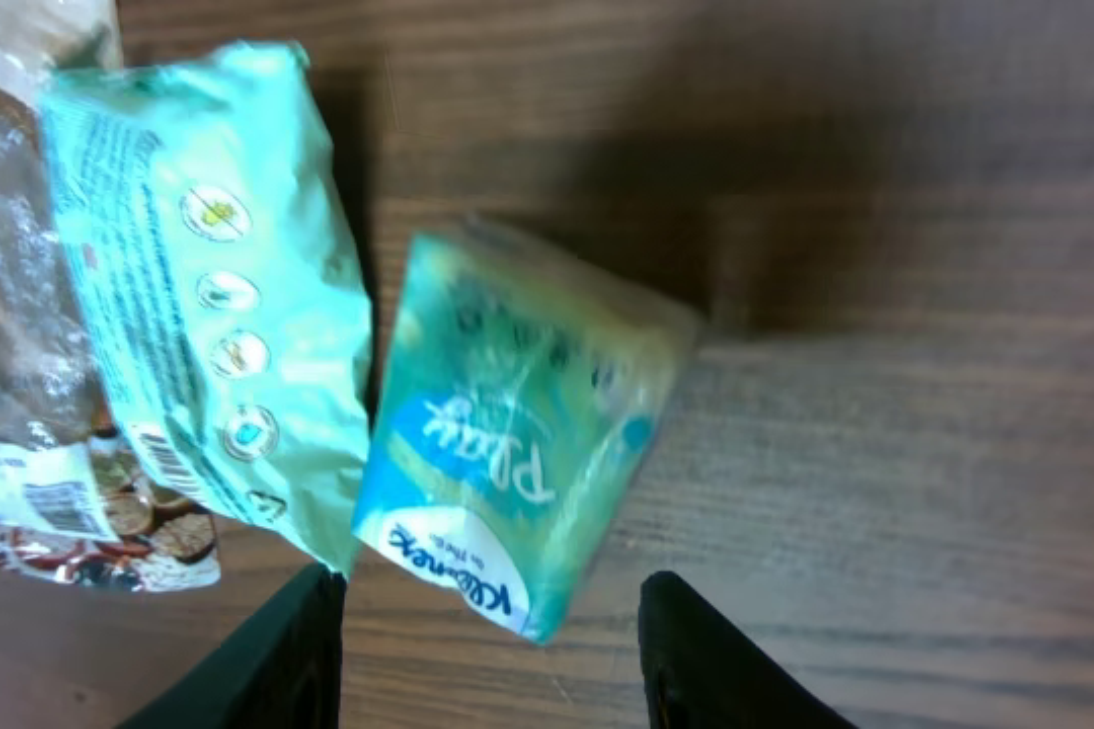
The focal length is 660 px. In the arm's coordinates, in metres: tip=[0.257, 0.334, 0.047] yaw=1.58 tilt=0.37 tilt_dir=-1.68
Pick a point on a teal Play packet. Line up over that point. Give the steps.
Teal Play packet: pixel (541, 351)
Where the gripper would land: (560, 502)
Gap right in the image ≈ -0.005 m
Gap up in the image ≈ 0.028 m
Image right, in the arm's axes = (cos(yaw), sin(yaw)) = (cos(1.58), sin(1.58)) = (-0.009, 1.000)
Image up, in the arm's axes = (-sin(yaw), cos(yaw)) = (-1.000, -0.009)
Move = gap right × image right + gap up × image up = -0.005 × (-0.009, 1.000) + 0.028 × (-1.000, -0.009) = (-0.028, -0.005) m
Target = tip + move = (0.257, 0.334) + (-0.028, -0.005) = (0.229, 0.329) m
Distance to move = √((-0.028)² + (-0.005)²) = 0.028 m
Lined up already (within 0.02 m)? 0.028 ≥ 0.02, so no
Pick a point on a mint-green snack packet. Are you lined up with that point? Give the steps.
Mint-green snack packet: pixel (199, 219)
Where the gripper would land: (560, 502)
Gap right in the image ≈ -0.069 m
Gap up in the image ≈ 0.048 m
Image right, in the arm's axes = (cos(yaw), sin(yaw)) = (cos(1.58), sin(1.58)) = (-0.009, 1.000)
Image up, in the arm's axes = (-sin(yaw), cos(yaw)) = (-1.000, -0.009)
Move = gap right × image right + gap up × image up = -0.069 × (-0.009, 1.000) + 0.048 × (-1.000, -0.009) = (-0.047, -0.069) m
Target = tip + move = (0.257, 0.334) + (-0.047, -0.069) = (0.210, 0.265) m
Distance to move = √((-0.047)² + (-0.069)²) = 0.083 m
Lined up (within 0.02 m)? 0.083 ≥ 0.02, so no
